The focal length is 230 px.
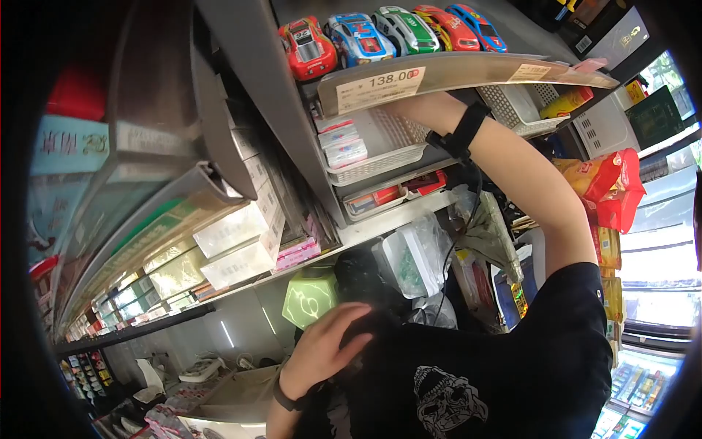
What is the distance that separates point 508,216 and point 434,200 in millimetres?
247

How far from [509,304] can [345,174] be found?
2.219ft

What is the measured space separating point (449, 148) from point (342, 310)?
24.2cm

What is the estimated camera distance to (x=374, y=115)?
37.4 cm

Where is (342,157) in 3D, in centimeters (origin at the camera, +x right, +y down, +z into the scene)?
(-3.5, -8.3, 28.0)

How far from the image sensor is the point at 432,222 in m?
0.626

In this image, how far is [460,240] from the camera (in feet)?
2.432

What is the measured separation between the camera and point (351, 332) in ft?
4.316

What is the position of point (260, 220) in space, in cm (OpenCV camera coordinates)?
(-6.3, -0.1, 11.9)

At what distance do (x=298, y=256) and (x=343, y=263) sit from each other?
93.6 cm

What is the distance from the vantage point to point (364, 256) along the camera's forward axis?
115.3 cm

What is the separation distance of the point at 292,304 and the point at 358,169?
82.3cm

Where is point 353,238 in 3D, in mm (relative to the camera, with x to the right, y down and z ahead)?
(-47, 48, 655)

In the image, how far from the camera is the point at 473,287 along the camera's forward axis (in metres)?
1.005

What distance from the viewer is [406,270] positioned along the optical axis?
65.5 centimetres

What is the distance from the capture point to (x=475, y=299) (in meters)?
1.003

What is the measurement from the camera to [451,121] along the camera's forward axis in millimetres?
211

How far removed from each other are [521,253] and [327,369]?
65.6 centimetres
